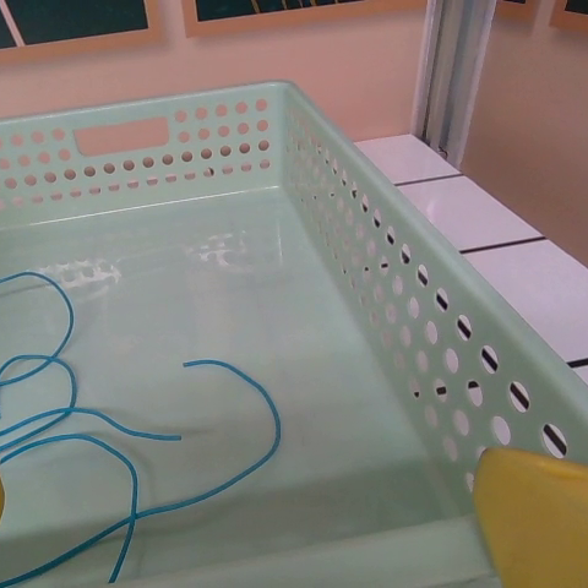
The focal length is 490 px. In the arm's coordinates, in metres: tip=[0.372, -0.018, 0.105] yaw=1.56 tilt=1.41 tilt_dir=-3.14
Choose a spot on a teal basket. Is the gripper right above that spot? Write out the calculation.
Teal basket: at (208, 223)
Where the gripper would land: below the picture
Gap right in the picture: about -0.023 m
Gap up in the picture: about 0.266 m
Picture right, in the arm's axes = (cos(yaw), sin(yaw)) = (cos(1.56), sin(1.56)) = (0.011, 1.000)
Picture up, in the arm's axes = (-sin(yaw), cos(yaw)) = (-1.000, 0.011)
Move = gap right * picture right + gap up * picture up = -0.023 * (0.011, 1.000) + 0.266 * (-1.000, 0.011) = (-0.266, -0.020) m
Target = tip + move = (0.372, -0.018) + (-0.266, -0.020) = (0.106, -0.038) m
Length of the move = sqrt((-0.266)^2 + (-0.020)^2) = 0.267 m
Lined up (within 0.02 m)? 0.267 >= 0.02, so no
